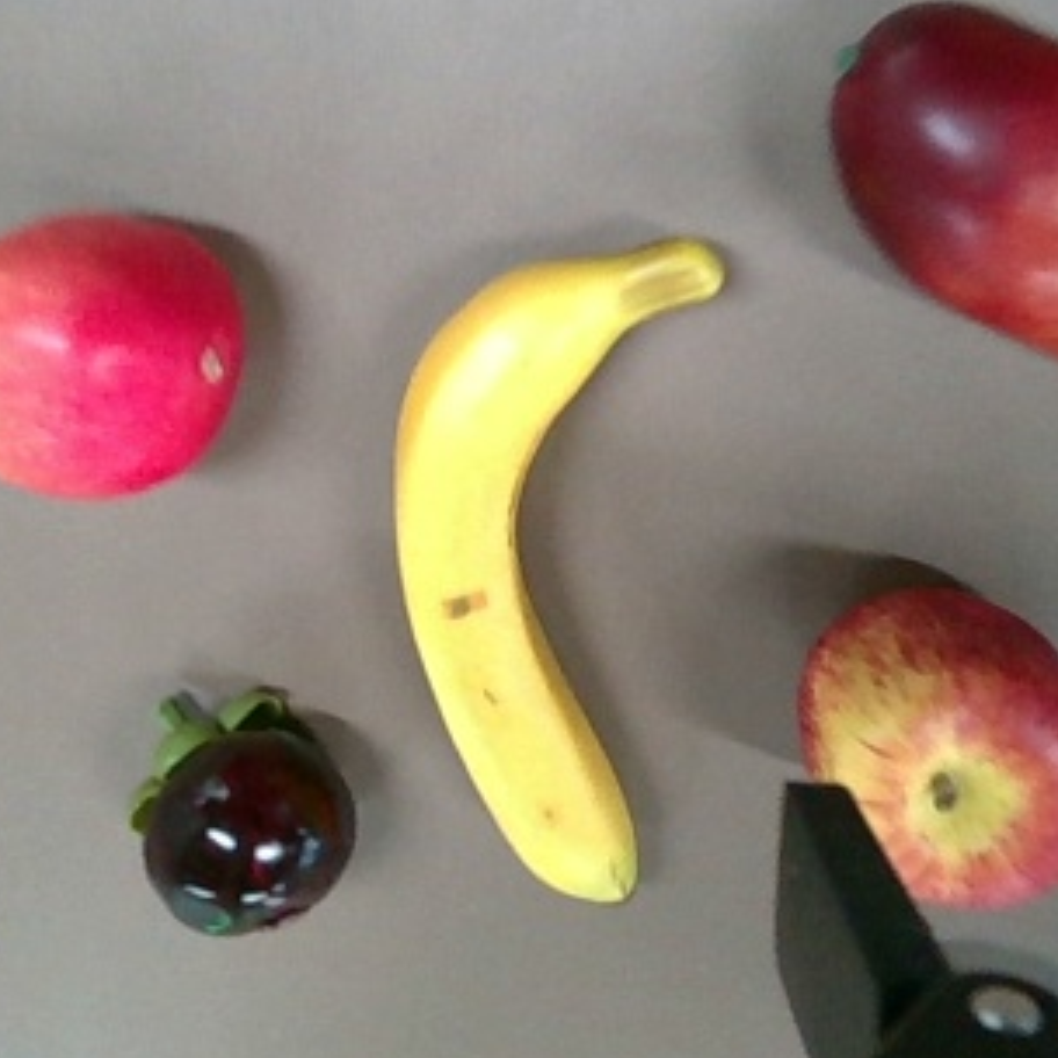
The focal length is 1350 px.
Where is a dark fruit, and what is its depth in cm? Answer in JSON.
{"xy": [248, 805], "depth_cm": 37.5}
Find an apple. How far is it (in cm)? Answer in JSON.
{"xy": [944, 711], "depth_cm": 31.1}
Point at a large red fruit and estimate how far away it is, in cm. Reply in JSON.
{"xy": [1052, 196], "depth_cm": 28.4}
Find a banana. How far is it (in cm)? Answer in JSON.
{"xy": [527, 342], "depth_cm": 33.4}
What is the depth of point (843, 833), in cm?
13.5
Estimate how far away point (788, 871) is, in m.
0.147
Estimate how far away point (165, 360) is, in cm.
33.2
